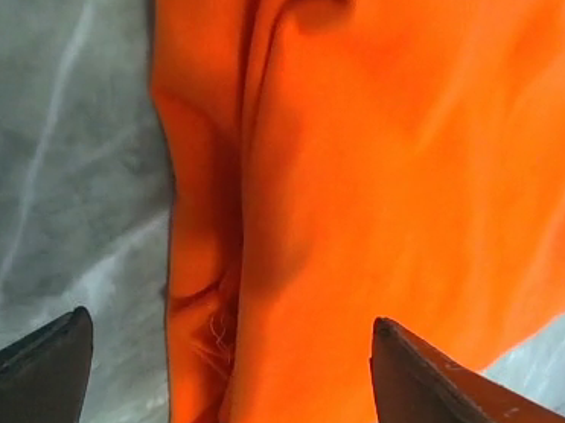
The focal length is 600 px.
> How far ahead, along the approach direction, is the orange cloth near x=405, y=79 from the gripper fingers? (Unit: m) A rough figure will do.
About 0.06 m
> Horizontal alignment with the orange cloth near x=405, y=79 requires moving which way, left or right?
Right
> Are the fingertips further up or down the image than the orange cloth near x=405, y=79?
Down
